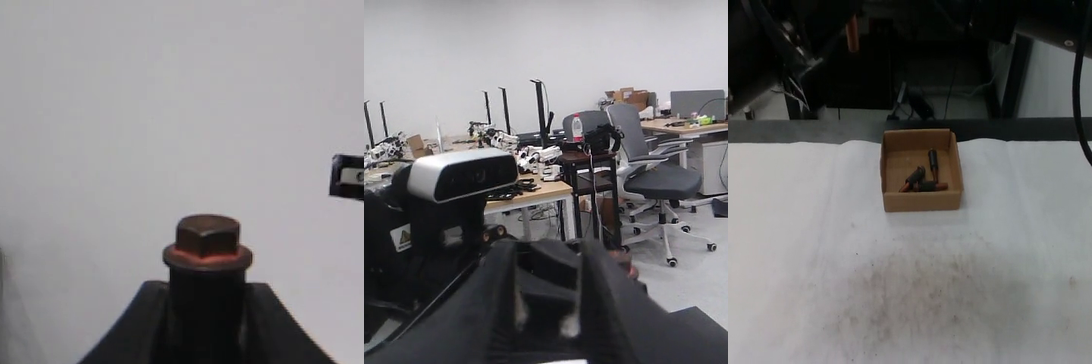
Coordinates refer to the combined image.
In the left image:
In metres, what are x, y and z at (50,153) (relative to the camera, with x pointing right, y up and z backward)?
(-0.284, 0.062, -1.059)

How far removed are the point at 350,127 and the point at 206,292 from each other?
60.6 cm

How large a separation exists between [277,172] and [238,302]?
65.2 cm

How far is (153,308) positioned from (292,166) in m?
0.649

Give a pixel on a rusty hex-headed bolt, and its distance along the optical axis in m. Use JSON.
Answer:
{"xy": [208, 242], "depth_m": 0.102}

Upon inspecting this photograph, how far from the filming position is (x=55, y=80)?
101.3 centimetres

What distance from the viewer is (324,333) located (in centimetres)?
75.2

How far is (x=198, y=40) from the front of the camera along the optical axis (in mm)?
781

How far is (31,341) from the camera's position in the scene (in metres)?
1.229

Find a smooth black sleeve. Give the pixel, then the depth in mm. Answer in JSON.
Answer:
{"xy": [206, 349], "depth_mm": 101}

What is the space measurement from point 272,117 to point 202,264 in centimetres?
64.8

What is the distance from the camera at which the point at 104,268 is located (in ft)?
3.359

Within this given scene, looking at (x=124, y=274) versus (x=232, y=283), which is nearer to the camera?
(x=232, y=283)

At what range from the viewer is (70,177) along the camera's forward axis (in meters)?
1.036

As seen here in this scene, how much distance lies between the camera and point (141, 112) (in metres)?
0.885

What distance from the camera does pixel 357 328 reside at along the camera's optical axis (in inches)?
28.30

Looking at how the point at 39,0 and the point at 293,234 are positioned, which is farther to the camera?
the point at 39,0

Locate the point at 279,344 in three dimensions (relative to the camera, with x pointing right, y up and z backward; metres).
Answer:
(0.017, -0.029, -0.086)

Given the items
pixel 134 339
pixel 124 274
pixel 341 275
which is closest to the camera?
pixel 134 339
